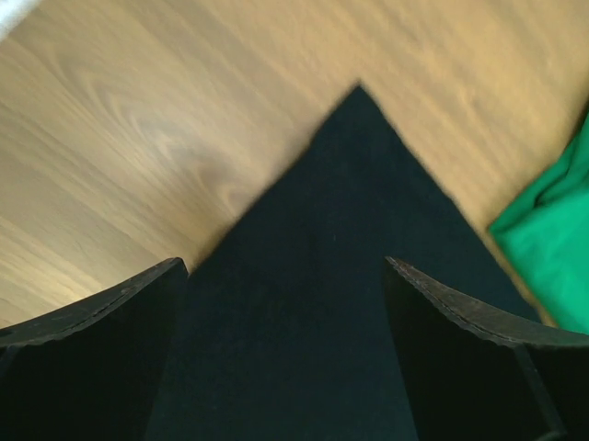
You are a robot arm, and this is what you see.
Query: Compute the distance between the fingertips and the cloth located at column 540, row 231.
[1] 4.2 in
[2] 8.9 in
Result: 2
